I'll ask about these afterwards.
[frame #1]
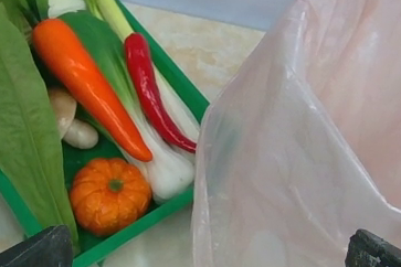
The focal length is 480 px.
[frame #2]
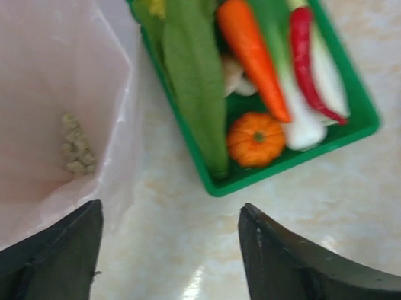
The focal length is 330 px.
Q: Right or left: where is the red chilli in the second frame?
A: right
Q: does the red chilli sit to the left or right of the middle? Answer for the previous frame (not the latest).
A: left
